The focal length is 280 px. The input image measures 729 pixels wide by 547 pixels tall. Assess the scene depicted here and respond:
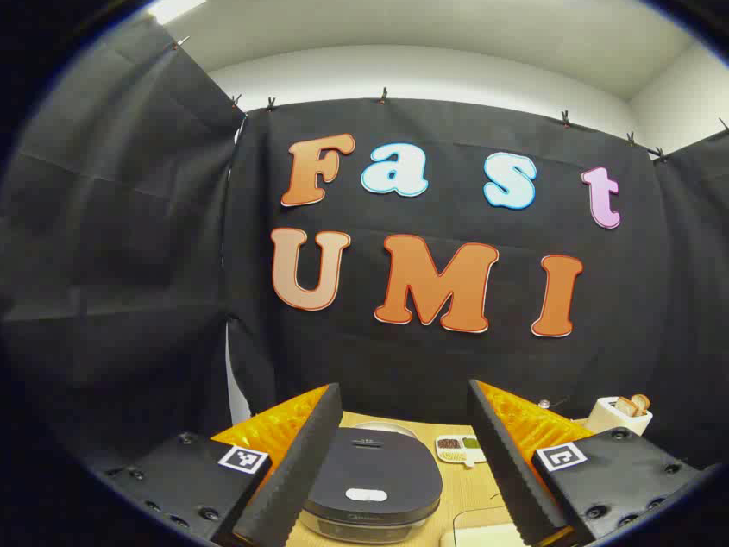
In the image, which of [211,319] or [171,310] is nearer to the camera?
[171,310]

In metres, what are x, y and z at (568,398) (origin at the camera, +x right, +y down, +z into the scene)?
(0.716, 0.526, 0.699)

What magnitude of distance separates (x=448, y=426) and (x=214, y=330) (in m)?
0.961

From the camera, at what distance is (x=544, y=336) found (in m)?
0.750

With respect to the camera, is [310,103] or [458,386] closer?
[458,386]

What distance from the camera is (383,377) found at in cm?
87.8

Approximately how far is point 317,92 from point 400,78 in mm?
382

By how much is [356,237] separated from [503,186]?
1.777ft

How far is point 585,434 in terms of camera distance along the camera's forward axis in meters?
0.061

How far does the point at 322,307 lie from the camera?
944mm

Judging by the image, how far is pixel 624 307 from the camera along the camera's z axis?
662mm

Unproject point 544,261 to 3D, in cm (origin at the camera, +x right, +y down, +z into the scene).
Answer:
(58.3, -4.2, 76.0)

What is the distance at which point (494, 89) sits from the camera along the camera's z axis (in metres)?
0.870

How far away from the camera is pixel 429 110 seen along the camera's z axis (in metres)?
0.889

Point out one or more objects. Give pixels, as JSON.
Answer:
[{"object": "rice cooker", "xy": [372, 487]}]

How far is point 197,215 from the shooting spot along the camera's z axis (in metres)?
0.901

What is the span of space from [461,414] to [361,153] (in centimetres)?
112.9
